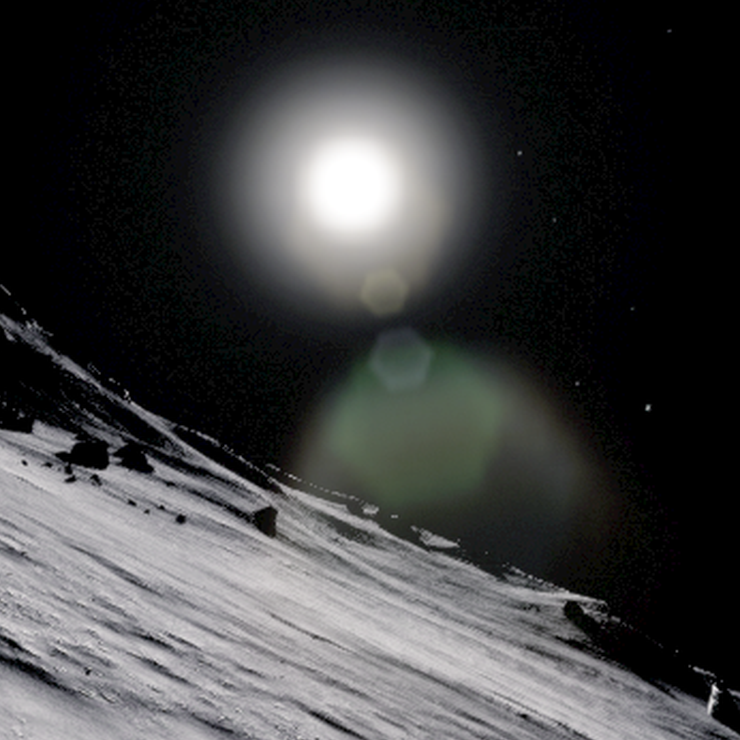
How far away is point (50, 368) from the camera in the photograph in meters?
64.5

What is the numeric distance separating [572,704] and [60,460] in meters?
22.5

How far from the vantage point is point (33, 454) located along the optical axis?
26.7 metres

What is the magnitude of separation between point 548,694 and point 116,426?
48.6 metres

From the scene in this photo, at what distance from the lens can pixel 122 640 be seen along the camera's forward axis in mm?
6861

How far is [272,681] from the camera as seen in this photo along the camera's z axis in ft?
27.5

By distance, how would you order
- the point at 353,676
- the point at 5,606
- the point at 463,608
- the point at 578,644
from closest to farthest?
the point at 5,606 < the point at 353,676 < the point at 463,608 < the point at 578,644

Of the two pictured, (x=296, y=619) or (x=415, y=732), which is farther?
(x=296, y=619)

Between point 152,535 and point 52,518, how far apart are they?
5.67 m

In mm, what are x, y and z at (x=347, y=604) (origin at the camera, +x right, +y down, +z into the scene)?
(-716, 7957, 24070)

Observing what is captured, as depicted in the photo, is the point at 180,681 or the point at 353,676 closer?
the point at 180,681

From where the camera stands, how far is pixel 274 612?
1483 centimetres

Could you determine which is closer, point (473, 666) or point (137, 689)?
point (137, 689)

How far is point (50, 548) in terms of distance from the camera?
32.2ft

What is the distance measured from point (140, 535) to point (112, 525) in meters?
0.80

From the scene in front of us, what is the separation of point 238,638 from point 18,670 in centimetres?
562

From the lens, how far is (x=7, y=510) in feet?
37.2

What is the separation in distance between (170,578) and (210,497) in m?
37.5

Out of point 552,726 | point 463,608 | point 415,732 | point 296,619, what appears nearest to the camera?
point 415,732

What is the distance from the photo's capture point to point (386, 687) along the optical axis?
12165 mm

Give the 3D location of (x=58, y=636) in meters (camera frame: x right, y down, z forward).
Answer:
(-2.56, 2.19, 5.93)

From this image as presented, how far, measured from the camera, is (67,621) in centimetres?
654

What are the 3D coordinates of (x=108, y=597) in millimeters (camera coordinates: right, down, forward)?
(-3097, 2690, 8465)
